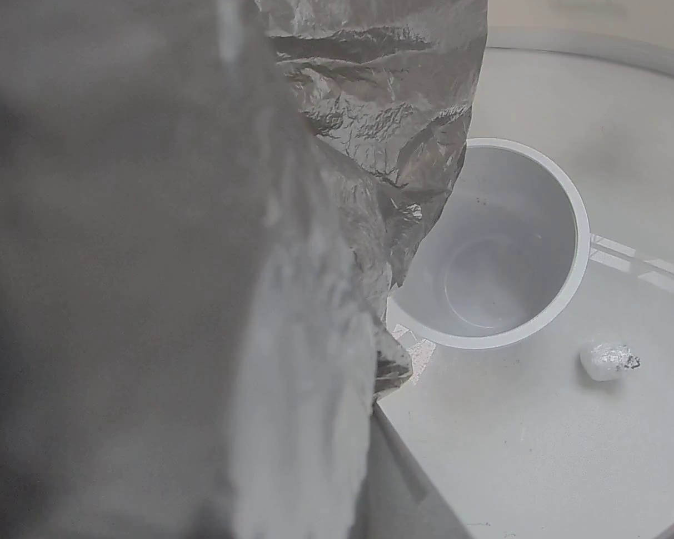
the point at x=549, y=313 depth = 0.211 meters
depth order the point at x=594, y=155 vs the point at x=497, y=61 - farther = The point at x=497, y=61
point-to-point distance the point at x=527, y=365–the point at x=497, y=61 = 0.693 meters
additional distance the point at x=514, y=96 beyond the point at x=513, y=315 = 0.089 meters
